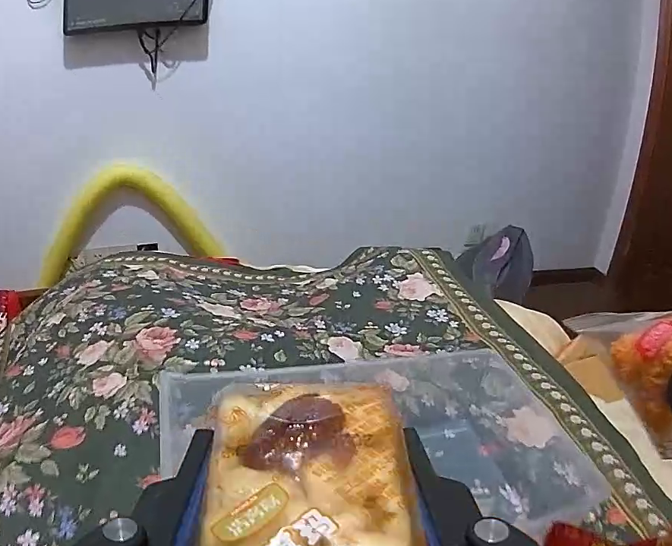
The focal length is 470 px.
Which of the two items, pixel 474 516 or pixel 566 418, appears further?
pixel 566 418

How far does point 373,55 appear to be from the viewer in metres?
1.361

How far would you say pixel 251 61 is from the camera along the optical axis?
1253mm

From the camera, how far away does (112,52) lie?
1.098m

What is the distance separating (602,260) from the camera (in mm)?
2112

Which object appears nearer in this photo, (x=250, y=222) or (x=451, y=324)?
(x=451, y=324)

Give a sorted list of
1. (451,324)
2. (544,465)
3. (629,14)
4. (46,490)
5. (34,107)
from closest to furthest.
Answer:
(46,490)
(544,465)
(451,324)
(34,107)
(629,14)

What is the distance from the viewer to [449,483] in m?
0.090

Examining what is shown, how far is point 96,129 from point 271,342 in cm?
107.7

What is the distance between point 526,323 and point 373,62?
1105mm

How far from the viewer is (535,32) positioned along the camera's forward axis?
1493 millimetres

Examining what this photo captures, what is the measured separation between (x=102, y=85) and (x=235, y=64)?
1.267 feet

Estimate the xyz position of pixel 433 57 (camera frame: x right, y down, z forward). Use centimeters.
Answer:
(32.9, -72.6, 142.6)

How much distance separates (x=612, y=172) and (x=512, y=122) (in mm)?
724

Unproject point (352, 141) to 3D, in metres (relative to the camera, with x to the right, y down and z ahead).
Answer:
(0.057, -0.426, 1.471)

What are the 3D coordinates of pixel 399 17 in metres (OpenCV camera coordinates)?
(0.212, -0.821, 1.330)

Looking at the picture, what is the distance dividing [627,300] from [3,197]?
2581 mm

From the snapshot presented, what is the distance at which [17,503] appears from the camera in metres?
0.239

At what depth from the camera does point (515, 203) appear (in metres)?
1.816

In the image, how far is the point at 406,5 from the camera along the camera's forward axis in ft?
4.320

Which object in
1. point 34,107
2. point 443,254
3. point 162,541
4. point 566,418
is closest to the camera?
point 162,541

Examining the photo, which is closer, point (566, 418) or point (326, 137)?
point (566, 418)

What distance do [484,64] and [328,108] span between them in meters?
0.607
